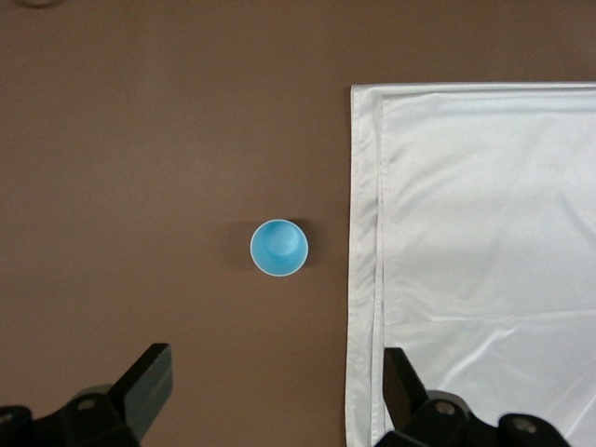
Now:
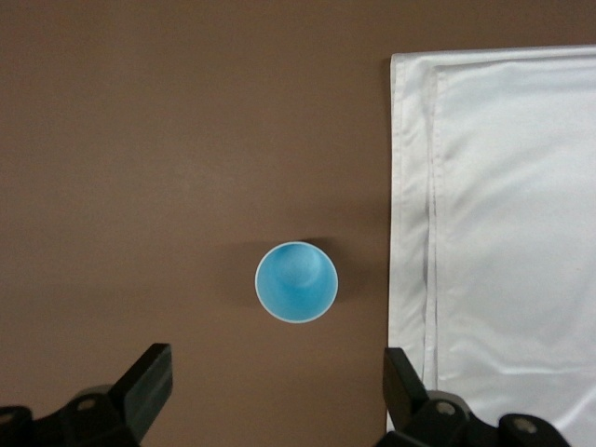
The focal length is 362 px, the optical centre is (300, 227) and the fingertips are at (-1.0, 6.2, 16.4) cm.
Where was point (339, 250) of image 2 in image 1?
[310, 226]
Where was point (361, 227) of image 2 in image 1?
[328, 210]
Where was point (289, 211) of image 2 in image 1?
[275, 198]
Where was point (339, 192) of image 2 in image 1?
[312, 184]
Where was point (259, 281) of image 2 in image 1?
[253, 249]
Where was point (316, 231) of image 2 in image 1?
[294, 213]
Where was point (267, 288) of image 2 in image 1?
[259, 254]
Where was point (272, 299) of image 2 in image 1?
[262, 261]
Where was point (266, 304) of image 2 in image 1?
[258, 264]
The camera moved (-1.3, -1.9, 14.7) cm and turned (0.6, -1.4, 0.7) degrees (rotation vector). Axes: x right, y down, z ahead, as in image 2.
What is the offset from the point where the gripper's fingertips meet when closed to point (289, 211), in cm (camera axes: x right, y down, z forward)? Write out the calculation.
In image 1: (275, 198)
Lens distortion: small
With the camera's turn undone = (275, 198) rotated by (-0.6, 1.4, -0.7) degrees = (284, 202)
Parallax in y = 202 - 211 = -9 px, too small to triangulate
Estimated depth ≈ 41.1 cm
Right of the camera = (x - centre x) * depth / focal length = (289 - 300) * 41.1 / 362 = -1.2 cm
Down from the camera = (y - centre y) * depth / focal length = (211 - 227) * 41.1 / 362 = -1.8 cm
From the fingertips = (right, down, depth) - fingertips = (-1.2, -1.8, 41.1) - (-1.0, 6.2, 16.4) = (-0.2, -8.0, 24.7) cm
Would the fingertips close on that exact spot? no
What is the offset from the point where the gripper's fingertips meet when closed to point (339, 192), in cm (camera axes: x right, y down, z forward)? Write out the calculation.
In image 1: (312, 184)
Lens distortion: small
With the camera's turn undone = (312, 184) rotated by (-0.6, 1.4, -0.7) degrees = (320, 188)
Parallax in x = 320 - 339 = -19 px
Pixels from centre = 320 - 300 = 20 px
Depth = (focal length * move right - pixels from centre * move ahead) / parallax = (362 * (-1.3) - 20 * 14.7) / (-19) = (-470.6 - 294) / (-19) = -764.6 / (-19) = 40.2 cm
Right of the camera = (x - centre x) * depth / focal length = (339 - 300) * 40.2 / 362 = 4.3 cm
Down from the camera = (y - centre y) * depth / focal length = (192 - 227) * 40.2 / 362 = -3.9 cm
From the fingertips = (right, down, depth) - fingertips = (4.3, -3.9, 40.2) - (-1.0, 6.2, 16.4) = (5.3, -10.1, 23.8) cm
Would the fingertips close on that exact spot? no
